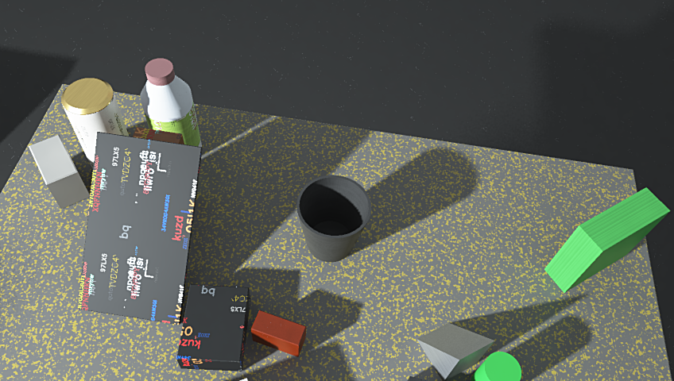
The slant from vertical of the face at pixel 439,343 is 36 deg.
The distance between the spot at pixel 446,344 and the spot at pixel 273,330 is 0.176 m.
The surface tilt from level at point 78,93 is 0 deg.
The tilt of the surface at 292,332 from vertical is 90 deg.
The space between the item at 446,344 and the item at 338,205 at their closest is 0.122 m.
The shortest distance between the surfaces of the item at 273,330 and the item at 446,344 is 0.120 m.
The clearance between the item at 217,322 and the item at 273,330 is 0.007 m.
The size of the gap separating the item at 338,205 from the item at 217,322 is 0.082 m.
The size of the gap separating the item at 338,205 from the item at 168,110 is 0.167 m.
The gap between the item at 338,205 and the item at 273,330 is 0.087 m.
